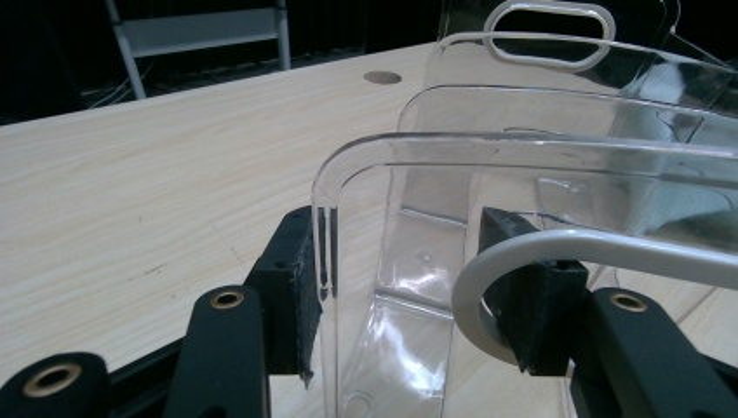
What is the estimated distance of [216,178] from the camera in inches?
11.83

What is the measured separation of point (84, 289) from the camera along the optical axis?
0.693 ft

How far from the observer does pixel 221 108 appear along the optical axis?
399 millimetres

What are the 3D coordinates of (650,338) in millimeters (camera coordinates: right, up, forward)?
(43, -20, 57)

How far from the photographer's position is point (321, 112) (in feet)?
1.321

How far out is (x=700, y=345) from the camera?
0.204 meters

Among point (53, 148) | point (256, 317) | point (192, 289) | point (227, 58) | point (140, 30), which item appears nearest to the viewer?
point (256, 317)

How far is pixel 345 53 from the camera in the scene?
2397mm

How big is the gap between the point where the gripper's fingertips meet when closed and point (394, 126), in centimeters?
28.7

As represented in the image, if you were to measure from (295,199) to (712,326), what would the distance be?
271mm

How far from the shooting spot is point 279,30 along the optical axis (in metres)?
1.933

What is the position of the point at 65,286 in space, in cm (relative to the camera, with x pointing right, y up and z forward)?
(-17.3, -4.4, 21.3)

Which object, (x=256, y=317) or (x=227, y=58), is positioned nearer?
(x=256, y=317)

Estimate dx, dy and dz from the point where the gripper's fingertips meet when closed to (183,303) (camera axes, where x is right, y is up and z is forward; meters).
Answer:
(-0.112, -0.045, 0.095)

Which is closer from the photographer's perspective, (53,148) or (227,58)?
(53,148)

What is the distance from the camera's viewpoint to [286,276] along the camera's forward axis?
0.071m

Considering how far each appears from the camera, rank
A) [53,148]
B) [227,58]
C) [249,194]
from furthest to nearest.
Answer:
1. [227,58]
2. [53,148]
3. [249,194]

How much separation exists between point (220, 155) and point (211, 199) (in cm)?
6.2

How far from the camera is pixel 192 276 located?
223 millimetres

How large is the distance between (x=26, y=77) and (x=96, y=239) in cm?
151.3

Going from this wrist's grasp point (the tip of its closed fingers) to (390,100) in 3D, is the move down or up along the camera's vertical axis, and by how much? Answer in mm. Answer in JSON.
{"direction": "up", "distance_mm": 133}

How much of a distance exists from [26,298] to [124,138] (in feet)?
0.591

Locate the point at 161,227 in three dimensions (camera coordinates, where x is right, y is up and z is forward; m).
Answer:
(-0.141, -0.012, 0.254)

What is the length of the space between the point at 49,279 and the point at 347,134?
249mm

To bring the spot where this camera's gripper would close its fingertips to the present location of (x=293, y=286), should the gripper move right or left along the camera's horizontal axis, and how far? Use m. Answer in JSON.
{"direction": "left", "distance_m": 0.024}

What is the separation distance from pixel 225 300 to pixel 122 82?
2.250 metres

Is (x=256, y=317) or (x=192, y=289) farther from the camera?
(x=192, y=289)
